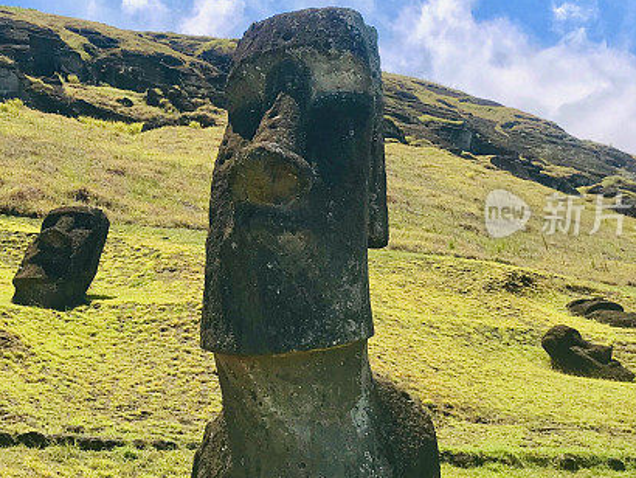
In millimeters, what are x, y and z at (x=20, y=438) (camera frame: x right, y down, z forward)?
(-4735, 3195, 13212)

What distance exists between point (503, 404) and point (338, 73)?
12.6 metres

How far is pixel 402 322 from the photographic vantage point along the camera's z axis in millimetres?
24497

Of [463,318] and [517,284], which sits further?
[517,284]

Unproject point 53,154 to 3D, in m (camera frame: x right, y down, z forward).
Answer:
(-13.99, -4.47, 43.66)

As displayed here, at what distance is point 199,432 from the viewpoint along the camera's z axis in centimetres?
1518

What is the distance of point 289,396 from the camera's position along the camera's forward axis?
25.2ft

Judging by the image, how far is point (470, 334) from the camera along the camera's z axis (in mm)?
24918

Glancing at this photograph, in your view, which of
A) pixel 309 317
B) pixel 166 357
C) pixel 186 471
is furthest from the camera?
pixel 166 357

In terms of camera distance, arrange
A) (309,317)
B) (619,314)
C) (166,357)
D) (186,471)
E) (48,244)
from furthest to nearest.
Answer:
(619,314), (48,244), (166,357), (186,471), (309,317)

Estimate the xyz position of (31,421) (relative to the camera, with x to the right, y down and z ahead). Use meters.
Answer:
(-4.87, 3.12, 14.13)

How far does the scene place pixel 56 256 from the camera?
73.0ft

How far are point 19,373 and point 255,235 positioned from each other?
433 inches

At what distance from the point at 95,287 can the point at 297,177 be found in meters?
18.8

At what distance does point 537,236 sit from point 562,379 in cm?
3074

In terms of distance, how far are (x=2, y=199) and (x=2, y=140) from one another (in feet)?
48.5

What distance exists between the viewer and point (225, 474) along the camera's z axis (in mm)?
8285

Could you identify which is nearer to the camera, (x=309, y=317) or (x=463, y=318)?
(x=309, y=317)

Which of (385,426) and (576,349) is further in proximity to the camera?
(576,349)

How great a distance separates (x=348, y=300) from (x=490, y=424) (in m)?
11.1

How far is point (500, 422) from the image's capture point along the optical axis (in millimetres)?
17866

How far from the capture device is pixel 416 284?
29.6 metres

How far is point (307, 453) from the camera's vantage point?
7.70 metres
